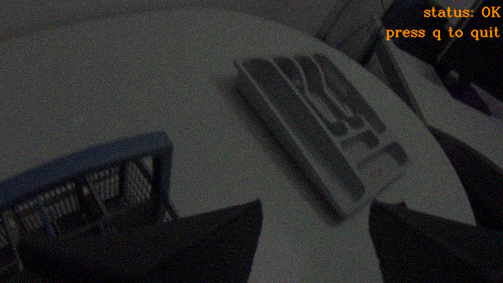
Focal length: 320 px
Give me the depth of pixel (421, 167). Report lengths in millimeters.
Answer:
705 millimetres.
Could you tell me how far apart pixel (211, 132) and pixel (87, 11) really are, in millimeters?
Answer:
414 millimetres.
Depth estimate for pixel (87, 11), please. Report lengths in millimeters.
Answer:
605 millimetres.
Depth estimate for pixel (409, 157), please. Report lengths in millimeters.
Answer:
654 millimetres.
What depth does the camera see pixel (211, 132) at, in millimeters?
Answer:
538 millimetres.
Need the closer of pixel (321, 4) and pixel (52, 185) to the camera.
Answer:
Pixel (52, 185).
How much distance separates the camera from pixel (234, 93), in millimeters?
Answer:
626 millimetres.
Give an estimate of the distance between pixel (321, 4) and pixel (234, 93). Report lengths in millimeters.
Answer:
816 millimetres.
